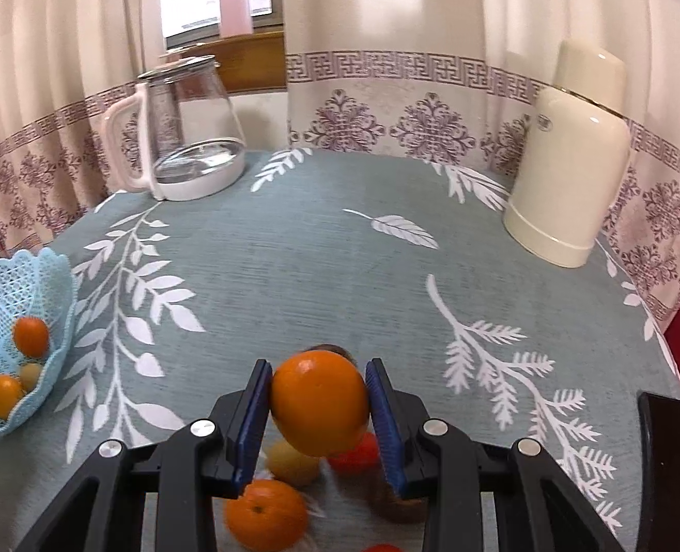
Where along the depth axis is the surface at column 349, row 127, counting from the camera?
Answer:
52 cm.
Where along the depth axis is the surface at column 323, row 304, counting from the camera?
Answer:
25 cm.
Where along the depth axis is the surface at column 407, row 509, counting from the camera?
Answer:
12 cm.
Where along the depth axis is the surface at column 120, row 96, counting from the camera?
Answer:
45 cm.
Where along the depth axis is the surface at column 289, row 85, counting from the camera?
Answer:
45 cm.
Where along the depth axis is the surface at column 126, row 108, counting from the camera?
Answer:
29 cm.
